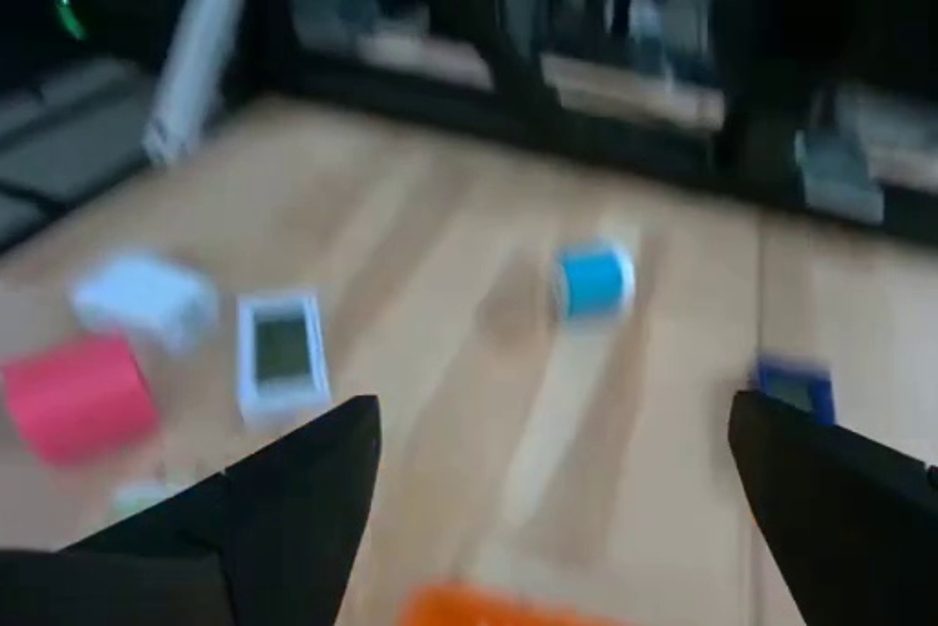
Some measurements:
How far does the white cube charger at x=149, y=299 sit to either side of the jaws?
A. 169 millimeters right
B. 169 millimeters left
B

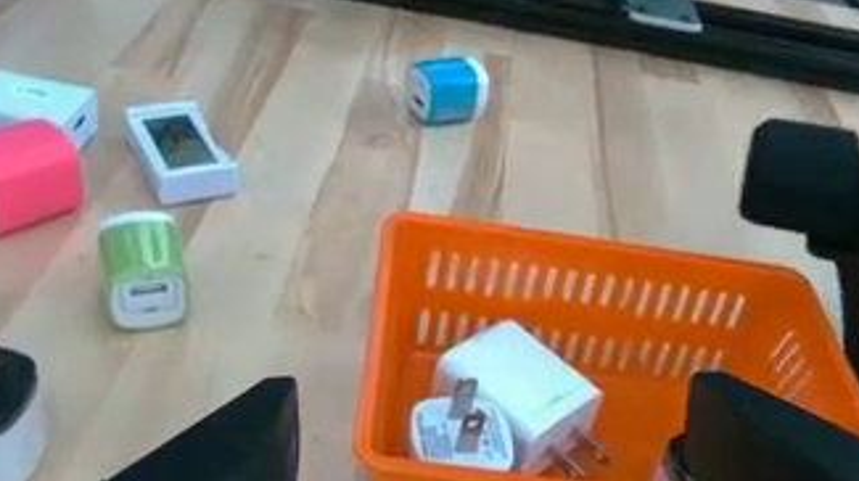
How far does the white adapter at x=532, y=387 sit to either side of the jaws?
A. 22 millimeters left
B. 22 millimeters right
B

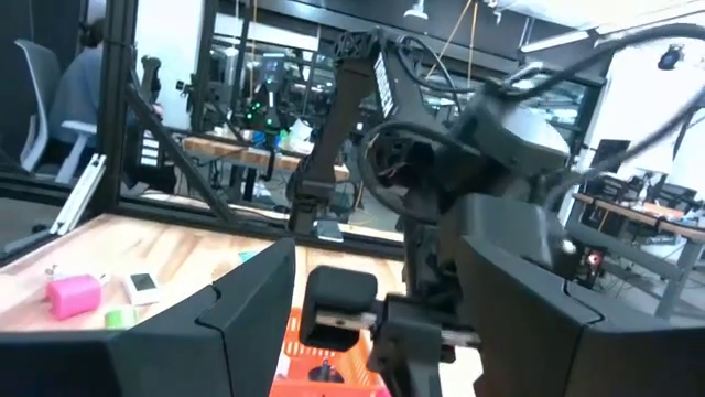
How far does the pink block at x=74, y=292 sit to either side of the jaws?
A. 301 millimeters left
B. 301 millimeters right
A

